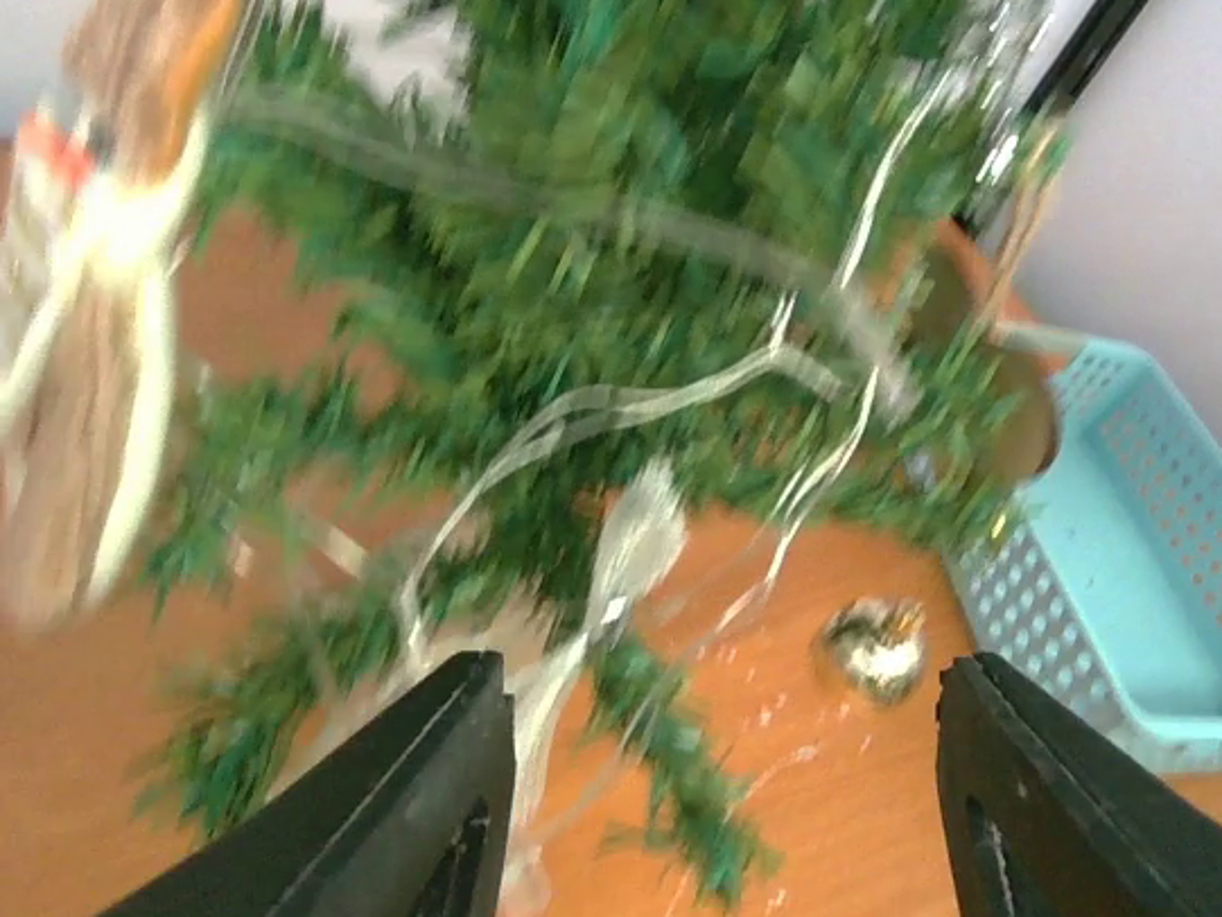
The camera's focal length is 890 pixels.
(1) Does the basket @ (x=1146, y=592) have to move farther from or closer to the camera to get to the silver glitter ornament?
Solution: Closer
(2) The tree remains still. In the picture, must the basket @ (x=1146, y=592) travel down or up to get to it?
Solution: Up
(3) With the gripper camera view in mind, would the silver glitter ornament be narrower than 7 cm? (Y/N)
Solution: Y
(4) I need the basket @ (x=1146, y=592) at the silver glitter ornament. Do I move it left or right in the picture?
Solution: Left
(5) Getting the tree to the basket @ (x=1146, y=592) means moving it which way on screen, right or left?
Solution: Right
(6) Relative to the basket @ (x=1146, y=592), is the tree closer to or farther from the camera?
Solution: Closer
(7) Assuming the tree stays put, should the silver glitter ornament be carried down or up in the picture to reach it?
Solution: Up
